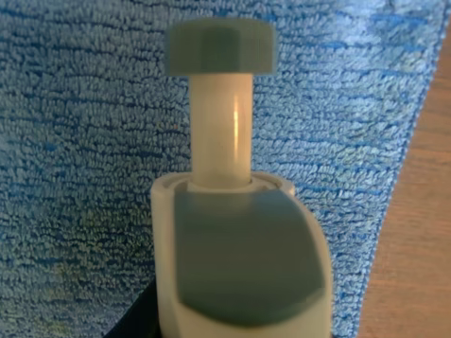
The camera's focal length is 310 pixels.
1. How far does the cloth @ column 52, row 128 sit to either side of the jaws? (Unit: inches)
left: 1.9
2. How far forward of the tool tip is the cloth, along the tool axis? (Unit: inches) Digits only.
0.5
3. Compute the up-down displacement of the cloth from the gripper's pointing axis in the gripper's own frame. (Unit: inches)
up: 1.8
